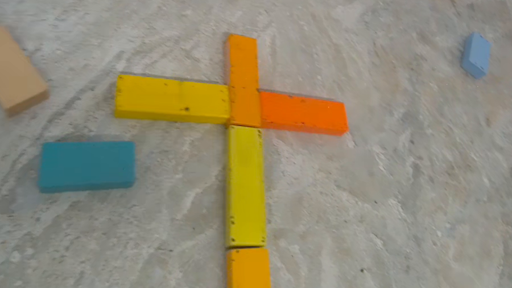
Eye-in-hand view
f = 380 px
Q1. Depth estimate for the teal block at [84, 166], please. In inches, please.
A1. approx. 10.2 in

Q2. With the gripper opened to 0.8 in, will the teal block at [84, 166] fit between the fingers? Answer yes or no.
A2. no

